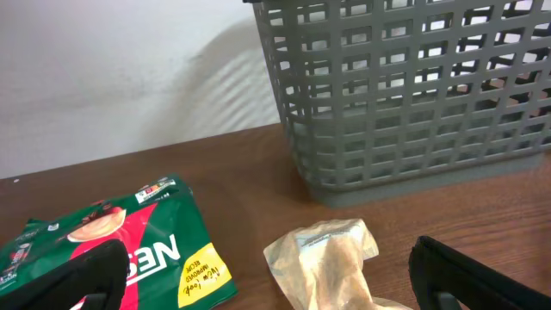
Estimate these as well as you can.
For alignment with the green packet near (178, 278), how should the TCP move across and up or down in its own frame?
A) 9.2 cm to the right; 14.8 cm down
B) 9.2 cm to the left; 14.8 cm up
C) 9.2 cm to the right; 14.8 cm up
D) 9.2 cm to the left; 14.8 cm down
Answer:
D
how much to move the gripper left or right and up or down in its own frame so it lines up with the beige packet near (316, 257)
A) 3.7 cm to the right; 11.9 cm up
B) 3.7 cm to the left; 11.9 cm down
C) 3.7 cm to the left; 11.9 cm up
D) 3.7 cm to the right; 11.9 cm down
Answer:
D
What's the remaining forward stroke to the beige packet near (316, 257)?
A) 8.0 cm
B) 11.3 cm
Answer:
B
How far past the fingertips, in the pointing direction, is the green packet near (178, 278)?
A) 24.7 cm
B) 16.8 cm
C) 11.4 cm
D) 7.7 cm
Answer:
C
